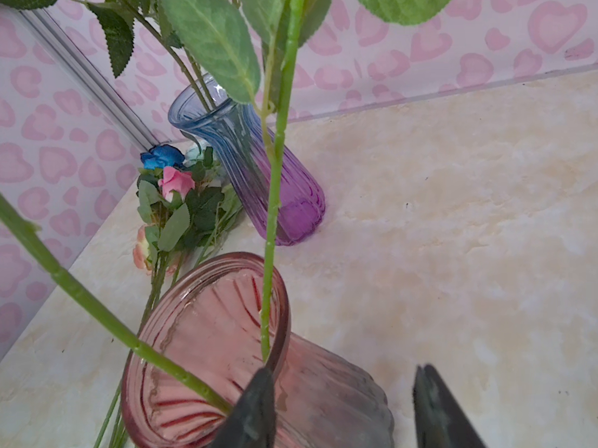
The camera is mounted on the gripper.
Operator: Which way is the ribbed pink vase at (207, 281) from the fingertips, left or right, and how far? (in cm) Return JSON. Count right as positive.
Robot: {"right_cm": -8}
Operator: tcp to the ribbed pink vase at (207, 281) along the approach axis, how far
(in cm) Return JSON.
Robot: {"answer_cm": 12}
